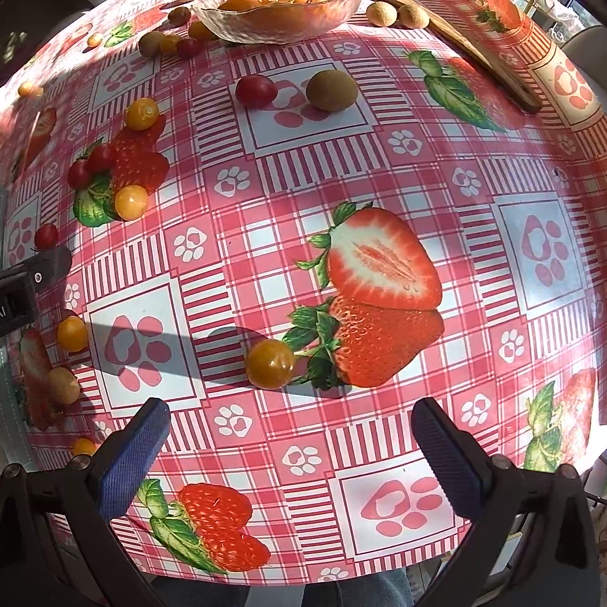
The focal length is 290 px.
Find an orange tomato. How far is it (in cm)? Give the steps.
Pixel: (269, 363)
Endpoints: (264, 388), (275, 339)
Apparent size = √((275 − 264)² + (388 − 339)²) = 50 px
Physical size ≈ 2.3 cm
Depth = focal length × physical size / apparent size = 290 × 2.3 / 50 = 13.3 cm
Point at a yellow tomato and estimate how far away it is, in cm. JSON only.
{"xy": [142, 112], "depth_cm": 13.1}
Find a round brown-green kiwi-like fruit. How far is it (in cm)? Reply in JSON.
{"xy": [331, 89], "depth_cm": 11.5}
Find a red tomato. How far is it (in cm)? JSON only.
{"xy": [256, 91], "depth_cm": 12.4}
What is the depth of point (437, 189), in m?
0.130
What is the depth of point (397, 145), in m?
0.131
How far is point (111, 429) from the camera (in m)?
0.152
